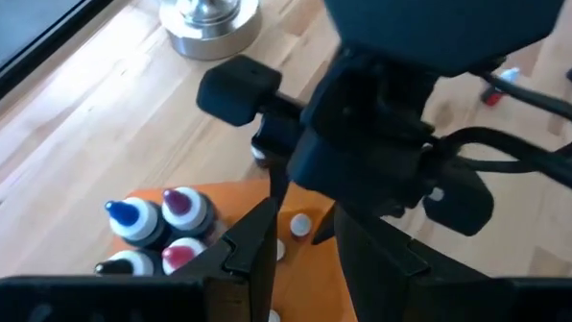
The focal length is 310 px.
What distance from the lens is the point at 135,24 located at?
0.433 metres

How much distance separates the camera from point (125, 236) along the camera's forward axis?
8.21 inches

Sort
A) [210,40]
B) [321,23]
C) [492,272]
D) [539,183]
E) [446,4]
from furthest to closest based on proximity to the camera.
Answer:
[321,23]
[210,40]
[539,183]
[492,272]
[446,4]

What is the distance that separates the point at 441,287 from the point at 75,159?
1.299 feet

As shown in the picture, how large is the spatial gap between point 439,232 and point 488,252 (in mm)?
47

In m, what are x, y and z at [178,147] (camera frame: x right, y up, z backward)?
(-0.120, 0.015, -0.348)

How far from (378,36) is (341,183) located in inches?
2.42

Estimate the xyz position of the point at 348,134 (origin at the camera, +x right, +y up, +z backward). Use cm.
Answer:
(2.7, 1.2, -13.4)

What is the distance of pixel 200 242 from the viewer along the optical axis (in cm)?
22.1

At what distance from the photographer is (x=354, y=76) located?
0.129 meters

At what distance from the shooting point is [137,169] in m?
0.338

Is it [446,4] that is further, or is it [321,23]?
[321,23]

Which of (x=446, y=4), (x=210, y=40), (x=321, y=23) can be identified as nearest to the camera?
(x=446, y=4)

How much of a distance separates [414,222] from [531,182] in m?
0.133

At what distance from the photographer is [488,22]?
87mm

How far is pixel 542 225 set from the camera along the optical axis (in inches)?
11.80

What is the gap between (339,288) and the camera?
28.1 cm

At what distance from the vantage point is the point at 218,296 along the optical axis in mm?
35

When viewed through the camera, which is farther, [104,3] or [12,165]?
[104,3]

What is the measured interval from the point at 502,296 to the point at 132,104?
40.8 cm

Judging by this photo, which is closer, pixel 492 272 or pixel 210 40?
pixel 492 272

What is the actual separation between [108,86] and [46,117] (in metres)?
0.081

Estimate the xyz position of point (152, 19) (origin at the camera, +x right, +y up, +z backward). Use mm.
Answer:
(-190, 201, -435)
